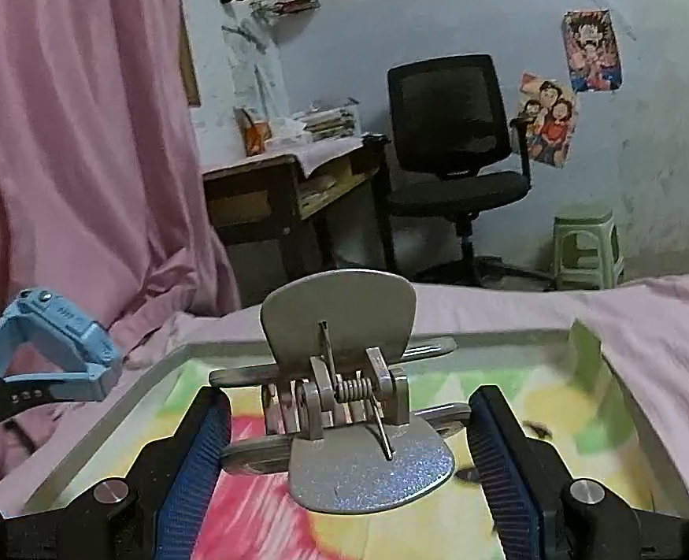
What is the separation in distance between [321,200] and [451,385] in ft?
3.038

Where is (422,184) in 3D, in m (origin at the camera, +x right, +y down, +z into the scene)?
(0.288, -0.352, 1.755)

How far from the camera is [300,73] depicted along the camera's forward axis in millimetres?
2033

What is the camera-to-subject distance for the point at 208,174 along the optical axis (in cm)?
104.1

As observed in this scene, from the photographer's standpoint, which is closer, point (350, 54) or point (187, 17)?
point (187, 17)

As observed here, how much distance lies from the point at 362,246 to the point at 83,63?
158.6 centimetres

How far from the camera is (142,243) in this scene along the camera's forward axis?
2.918 ft

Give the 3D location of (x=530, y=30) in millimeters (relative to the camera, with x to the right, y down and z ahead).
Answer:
(787, -1051, 1745)

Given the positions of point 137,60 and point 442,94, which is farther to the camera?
point 442,94

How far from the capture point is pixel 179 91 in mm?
1007

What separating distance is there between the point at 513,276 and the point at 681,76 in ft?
4.004

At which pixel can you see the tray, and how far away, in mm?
(95, 440), 288 mm

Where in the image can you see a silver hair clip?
[341,372]

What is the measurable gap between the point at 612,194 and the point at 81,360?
2.169 meters

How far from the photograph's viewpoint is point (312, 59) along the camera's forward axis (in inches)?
78.81

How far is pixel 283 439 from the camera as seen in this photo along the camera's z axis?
10.4 centimetres

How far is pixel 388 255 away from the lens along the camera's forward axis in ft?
6.976

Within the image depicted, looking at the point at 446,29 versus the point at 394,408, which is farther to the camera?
the point at 446,29

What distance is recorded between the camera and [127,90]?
863 mm
